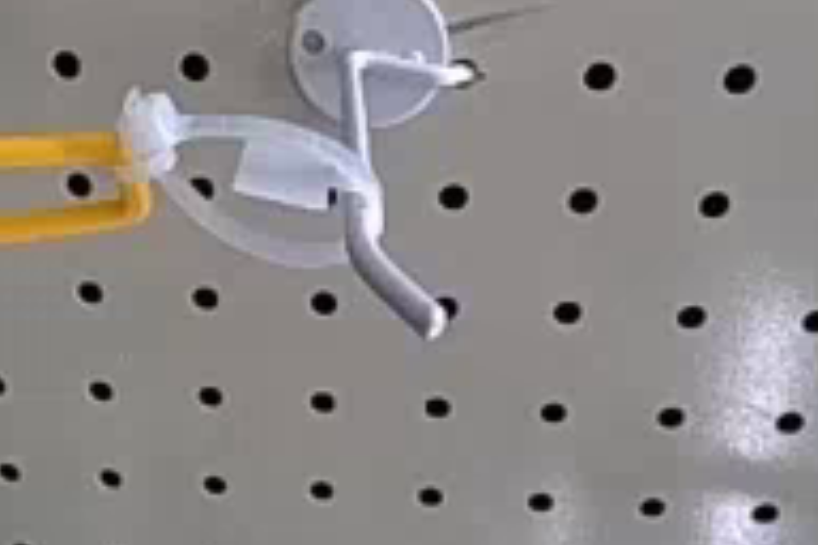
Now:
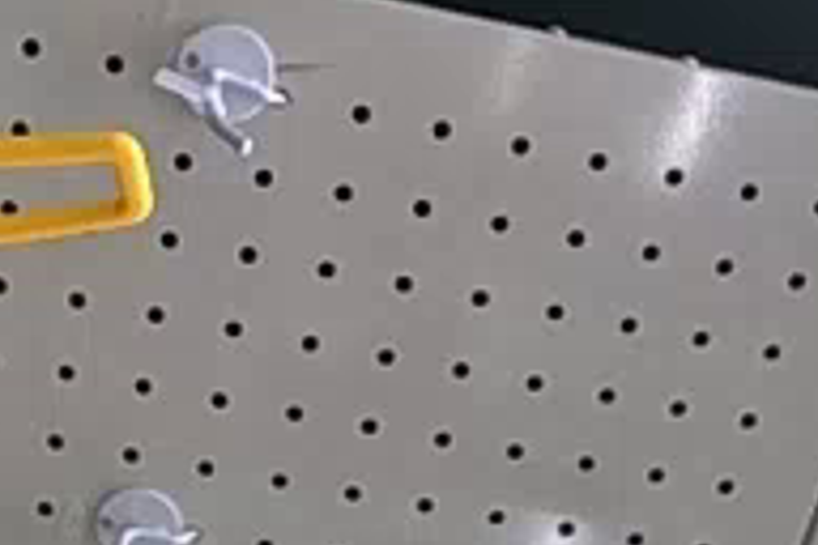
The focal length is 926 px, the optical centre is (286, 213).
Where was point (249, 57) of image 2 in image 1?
[403, 20]
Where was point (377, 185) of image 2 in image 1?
[636, 180]
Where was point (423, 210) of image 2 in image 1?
[717, 207]
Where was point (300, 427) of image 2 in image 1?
[551, 518]
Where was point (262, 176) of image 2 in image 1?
[450, 195]
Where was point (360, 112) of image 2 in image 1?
[598, 75]
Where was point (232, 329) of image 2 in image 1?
[435, 408]
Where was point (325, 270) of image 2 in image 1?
[565, 314]
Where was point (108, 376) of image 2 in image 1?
[274, 483]
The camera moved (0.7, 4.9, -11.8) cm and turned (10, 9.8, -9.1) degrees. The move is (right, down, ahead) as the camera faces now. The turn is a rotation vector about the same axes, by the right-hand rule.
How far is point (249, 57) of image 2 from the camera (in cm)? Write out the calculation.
Match in image 1: (403, 20)
Lens distortion: small
Without the rotation = (403, 20) rotated by (-10, -9.8, 9.1) degrees = (259, 193)
Shift in y = 193 - 57 = 136 px
Pixels from centre = 193 - 213 = -20 px
Depth = (focal length * move down - pixels from centre * move ahead) / shift = (926 * 4.9 - (-20) * (-11.8)) / 136 = (4537.4 - 236) / 136 = 4301.4 / 136 = 31.6 cm
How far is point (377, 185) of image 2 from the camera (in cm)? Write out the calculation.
Match in image 1: (636, 180)
Lens distortion: small
Without the rotation = (636, 180) rotated by (-10, -9.8, 9.1) degrees = (456, 382)
Shift in y = 382 - 185 = 197 px
Pixels from centre = 382 - 213 = 169 px
Depth = (focal length * move down - pixels from centre * move ahead) / shift = (926 * 4.9 - 169 * (-11.8)) / 197 = (4537.4 - (-1994.2)) / 197 = 6531.6 / 197 = 33.2 cm
